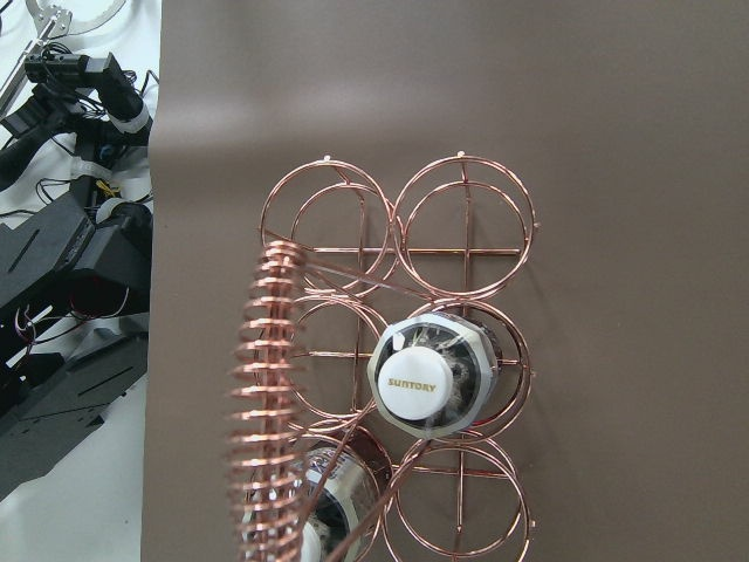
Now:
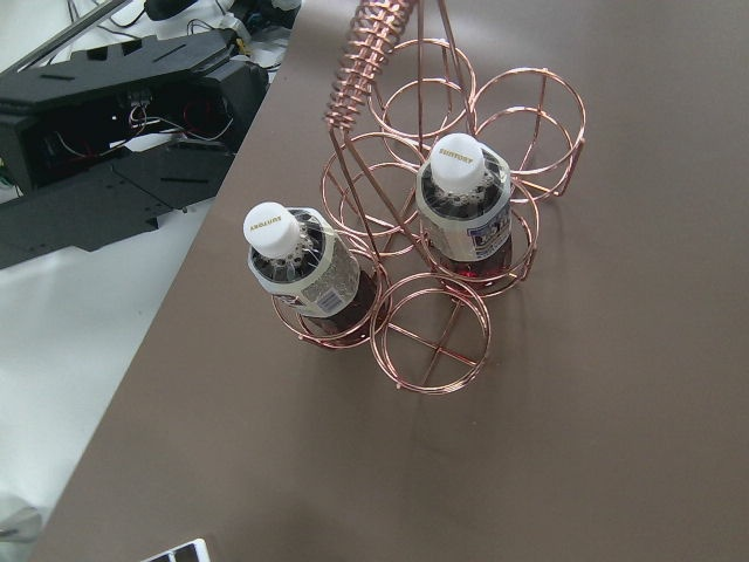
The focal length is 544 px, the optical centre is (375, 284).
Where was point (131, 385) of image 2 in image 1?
out of view
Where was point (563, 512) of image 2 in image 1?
out of view
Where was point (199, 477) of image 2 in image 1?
out of view
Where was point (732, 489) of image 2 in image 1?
out of view
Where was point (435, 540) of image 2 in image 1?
out of view
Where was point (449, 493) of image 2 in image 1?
out of view
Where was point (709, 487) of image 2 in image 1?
out of view
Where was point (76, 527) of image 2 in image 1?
out of view
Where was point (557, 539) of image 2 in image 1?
out of view
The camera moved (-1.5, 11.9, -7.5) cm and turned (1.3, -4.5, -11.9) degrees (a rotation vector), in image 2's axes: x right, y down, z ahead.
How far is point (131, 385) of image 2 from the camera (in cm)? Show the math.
In image 1: out of view, so can't triangulate
Estimated depth: about 57.3 cm
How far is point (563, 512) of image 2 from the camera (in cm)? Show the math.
In image 1: out of view, so can't triangulate
Estimated depth: about 45.7 cm
